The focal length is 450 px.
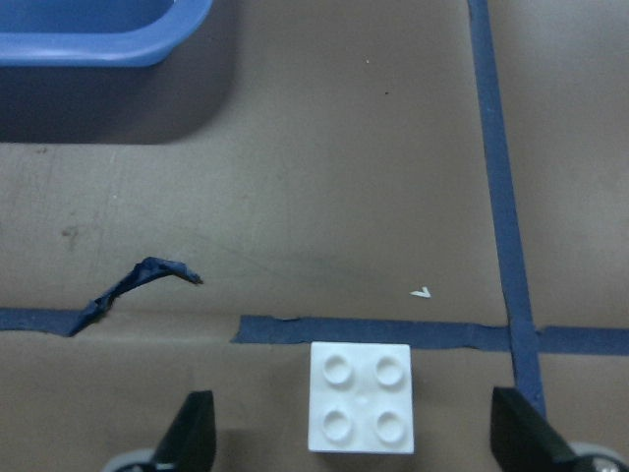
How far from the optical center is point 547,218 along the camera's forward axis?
185 mm

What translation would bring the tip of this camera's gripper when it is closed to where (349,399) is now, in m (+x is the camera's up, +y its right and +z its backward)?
(0.009, -0.002, 0.021)

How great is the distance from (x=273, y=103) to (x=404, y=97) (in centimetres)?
5.8

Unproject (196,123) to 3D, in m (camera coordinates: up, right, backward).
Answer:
(0.047, -0.053, -0.194)

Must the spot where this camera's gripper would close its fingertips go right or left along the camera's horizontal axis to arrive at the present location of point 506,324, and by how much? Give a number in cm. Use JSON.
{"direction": "right", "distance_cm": 5.9}

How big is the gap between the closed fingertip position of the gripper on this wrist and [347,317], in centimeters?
3.0

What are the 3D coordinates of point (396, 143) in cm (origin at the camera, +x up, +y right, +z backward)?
(3.9, 3.3, -19.6)

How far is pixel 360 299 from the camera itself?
17.1cm

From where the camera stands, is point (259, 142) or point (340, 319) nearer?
point (340, 319)

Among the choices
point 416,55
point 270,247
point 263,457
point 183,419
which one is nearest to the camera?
point 183,419

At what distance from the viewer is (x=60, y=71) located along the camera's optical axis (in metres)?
0.201

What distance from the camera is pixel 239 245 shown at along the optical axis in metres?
0.177

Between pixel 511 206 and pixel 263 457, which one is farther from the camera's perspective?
pixel 511 206

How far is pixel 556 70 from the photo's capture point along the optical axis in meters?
0.212

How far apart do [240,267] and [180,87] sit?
8.8 centimetres

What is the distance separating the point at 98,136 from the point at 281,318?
0.358ft

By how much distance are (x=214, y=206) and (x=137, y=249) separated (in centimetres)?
3.4

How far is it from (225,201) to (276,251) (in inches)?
1.17

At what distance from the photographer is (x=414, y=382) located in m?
0.161

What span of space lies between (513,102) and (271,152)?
11.1 cm

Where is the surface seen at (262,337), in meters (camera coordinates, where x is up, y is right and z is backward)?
(-0.038, -0.021, -0.165)

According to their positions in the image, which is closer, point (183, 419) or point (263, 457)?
point (183, 419)

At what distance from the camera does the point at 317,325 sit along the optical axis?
0.548 feet

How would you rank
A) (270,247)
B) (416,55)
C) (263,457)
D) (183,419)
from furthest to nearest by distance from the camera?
(416,55) > (270,247) > (263,457) > (183,419)

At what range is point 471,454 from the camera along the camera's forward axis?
0.153 meters

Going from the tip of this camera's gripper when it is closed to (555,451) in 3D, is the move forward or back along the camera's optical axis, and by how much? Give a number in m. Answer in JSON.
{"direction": "back", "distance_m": 0.050}

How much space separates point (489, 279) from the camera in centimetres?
17.5
